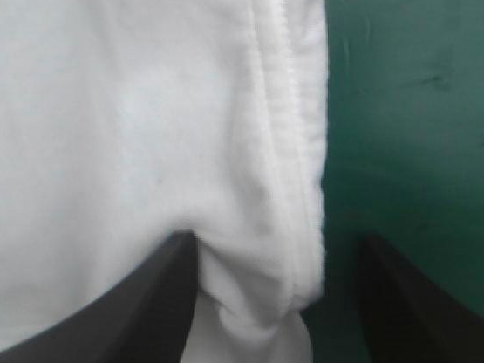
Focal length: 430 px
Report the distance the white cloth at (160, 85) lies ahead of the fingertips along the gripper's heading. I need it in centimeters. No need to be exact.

1 centimeter

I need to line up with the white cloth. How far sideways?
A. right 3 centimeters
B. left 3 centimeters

B.

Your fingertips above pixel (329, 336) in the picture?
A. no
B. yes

B.

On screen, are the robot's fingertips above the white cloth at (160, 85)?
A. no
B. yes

A.

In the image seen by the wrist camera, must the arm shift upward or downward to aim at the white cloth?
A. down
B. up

B.

